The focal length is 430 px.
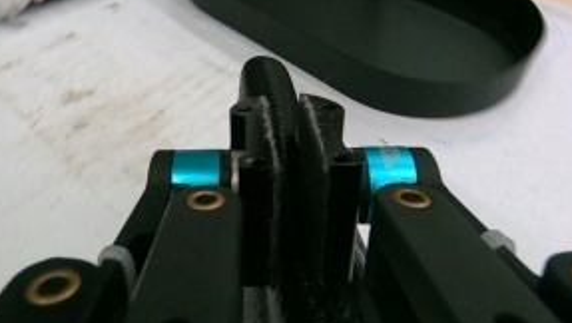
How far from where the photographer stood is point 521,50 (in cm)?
31.1

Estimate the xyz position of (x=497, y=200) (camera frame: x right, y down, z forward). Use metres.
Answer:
(0.109, 0.020, 0.236)

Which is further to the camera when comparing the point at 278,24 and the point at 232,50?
the point at 232,50

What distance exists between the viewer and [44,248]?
0.206 meters

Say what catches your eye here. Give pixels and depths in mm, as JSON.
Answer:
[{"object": "tray", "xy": [385, 88], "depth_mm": 264}]

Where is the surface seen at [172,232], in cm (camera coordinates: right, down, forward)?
(-1.8, 1.1, 6.8)

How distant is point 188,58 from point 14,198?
0.148m

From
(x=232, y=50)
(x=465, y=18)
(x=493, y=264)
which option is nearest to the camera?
(x=493, y=264)

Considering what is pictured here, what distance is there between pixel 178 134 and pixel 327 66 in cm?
10.4

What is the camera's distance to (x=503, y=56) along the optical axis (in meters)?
0.315

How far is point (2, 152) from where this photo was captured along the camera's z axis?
24.5 cm

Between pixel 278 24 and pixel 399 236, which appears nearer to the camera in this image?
pixel 399 236

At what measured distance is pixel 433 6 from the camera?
357mm

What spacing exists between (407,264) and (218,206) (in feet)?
0.106

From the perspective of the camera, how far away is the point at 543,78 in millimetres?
302

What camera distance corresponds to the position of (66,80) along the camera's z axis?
0.289 meters

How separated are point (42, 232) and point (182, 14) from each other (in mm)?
209

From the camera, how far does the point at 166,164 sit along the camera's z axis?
0.304ft
